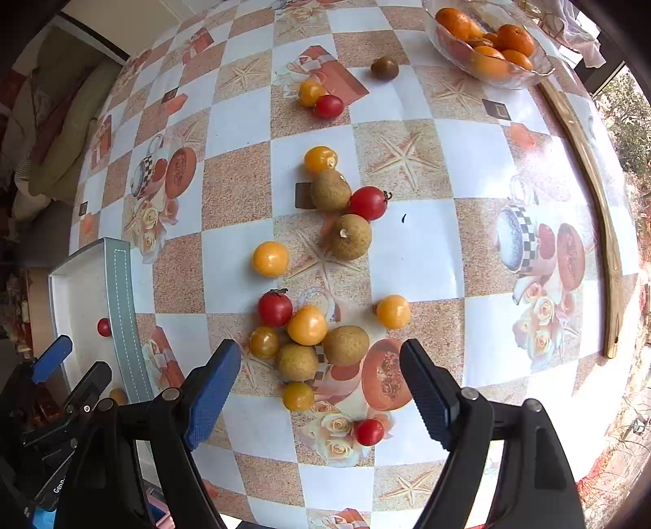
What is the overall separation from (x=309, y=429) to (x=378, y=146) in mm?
214

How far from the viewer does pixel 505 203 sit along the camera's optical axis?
0.136m

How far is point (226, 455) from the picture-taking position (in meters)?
0.183

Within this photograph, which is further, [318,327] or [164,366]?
[164,366]

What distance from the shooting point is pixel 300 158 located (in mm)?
168

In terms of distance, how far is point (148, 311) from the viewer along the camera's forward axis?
19.9cm

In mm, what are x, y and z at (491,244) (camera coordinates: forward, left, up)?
(139, -116, 22)

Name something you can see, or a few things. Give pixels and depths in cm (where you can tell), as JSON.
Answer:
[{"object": "longan", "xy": [297, 361], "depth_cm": 14.3}, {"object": "wooden strip", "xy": [598, 212]}, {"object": "dark fruit", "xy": [383, 67], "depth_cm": 13.8}]

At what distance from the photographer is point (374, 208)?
142 mm

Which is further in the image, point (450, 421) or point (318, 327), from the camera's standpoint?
point (318, 327)

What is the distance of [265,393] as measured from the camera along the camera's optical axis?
17.3 centimetres

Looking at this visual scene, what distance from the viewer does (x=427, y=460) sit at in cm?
14.6

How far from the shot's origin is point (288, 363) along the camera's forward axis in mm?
144

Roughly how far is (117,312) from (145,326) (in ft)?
0.110

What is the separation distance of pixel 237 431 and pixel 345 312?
14.3cm

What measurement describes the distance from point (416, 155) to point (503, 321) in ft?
0.431

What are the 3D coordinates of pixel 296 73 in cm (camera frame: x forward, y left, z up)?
(16.9, 2.1, 18.4)

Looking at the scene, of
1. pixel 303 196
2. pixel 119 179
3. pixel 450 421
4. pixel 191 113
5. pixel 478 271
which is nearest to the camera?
pixel 450 421
